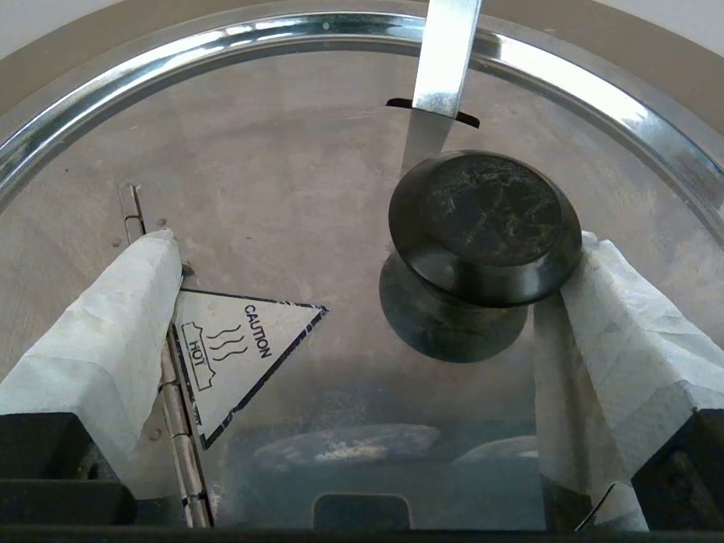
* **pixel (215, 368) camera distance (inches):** 5
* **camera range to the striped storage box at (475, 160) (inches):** not in this picture
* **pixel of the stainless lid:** (292, 189)
